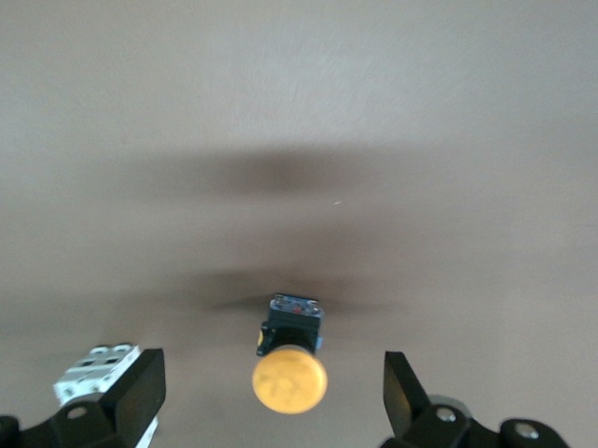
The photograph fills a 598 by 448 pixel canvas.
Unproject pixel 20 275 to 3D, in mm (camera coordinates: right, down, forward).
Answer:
(-202, 37, 270)

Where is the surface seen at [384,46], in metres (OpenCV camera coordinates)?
(0.054, -0.111, 0.233)

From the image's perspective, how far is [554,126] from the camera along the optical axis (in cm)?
24.3

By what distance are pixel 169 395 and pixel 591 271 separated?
1.081ft

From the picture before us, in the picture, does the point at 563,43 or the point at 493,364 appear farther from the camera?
the point at 493,364

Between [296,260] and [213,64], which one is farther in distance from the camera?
[296,260]

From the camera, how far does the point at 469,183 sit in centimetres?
25.2

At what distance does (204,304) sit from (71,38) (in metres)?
0.194

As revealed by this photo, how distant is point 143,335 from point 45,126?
0.160 metres

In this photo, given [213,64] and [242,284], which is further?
[242,284]

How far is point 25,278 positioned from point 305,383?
220mm

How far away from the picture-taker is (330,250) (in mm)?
263

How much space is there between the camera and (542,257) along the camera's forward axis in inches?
10.36

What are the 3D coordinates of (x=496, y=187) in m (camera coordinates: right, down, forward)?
(0.135, -0.025, 0.252)

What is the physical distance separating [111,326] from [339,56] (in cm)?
25.0

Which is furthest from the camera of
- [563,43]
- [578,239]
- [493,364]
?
[493,364]

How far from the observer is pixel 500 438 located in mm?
97

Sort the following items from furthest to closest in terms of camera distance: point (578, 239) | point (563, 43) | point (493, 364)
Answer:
point (493, 364), point (578, 239), point (563, 43)

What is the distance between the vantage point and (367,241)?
0.262 m

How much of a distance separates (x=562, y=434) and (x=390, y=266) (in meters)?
0.205

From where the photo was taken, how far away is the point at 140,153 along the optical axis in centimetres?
25.0

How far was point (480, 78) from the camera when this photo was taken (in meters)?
0.237

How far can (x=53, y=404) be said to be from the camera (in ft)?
0.960
